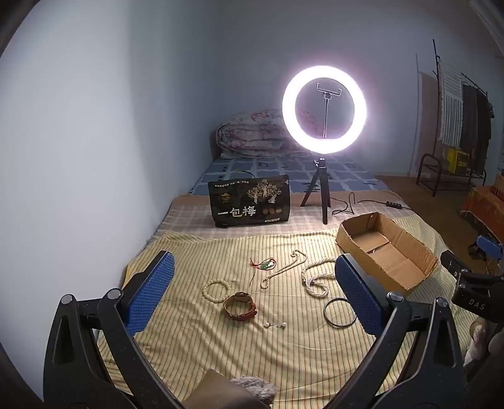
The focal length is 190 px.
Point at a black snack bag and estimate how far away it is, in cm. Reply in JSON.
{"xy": [249, 201], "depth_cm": 57.1}
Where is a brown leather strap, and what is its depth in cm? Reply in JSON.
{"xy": [240, 310], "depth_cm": 33.1}
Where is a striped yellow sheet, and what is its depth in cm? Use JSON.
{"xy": [204, 346], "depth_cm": 25.7}
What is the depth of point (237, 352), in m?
0.252
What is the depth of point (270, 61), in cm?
137.0
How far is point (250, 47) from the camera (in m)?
1.297
